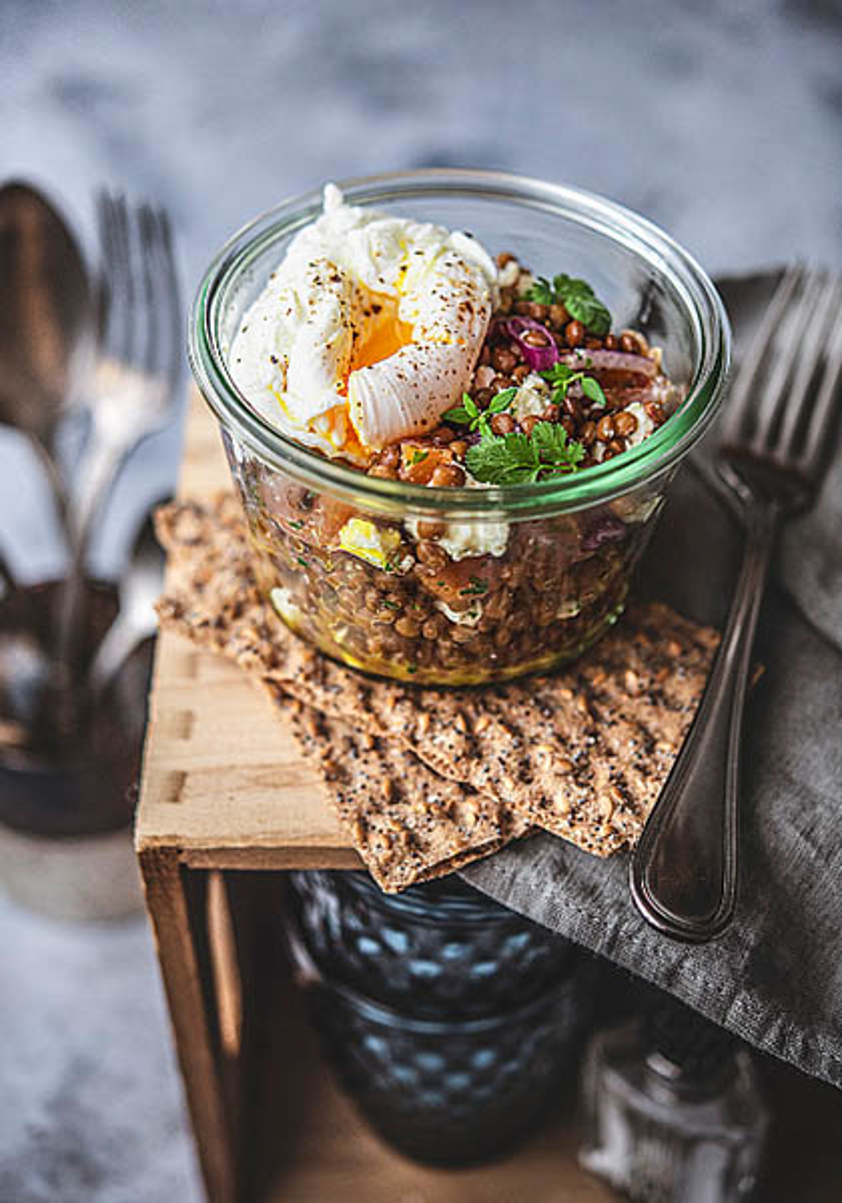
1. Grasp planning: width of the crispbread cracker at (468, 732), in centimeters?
Just about 5.4 cm.
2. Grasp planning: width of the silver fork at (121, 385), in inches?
Around 1.0 in, I'd say.
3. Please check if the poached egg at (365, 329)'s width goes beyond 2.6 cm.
Yes.
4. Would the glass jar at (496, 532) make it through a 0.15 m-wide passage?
Yes.
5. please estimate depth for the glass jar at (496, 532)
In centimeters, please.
About 35.7 cm.
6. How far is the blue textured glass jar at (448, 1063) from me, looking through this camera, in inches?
Looks like 18.1 in.
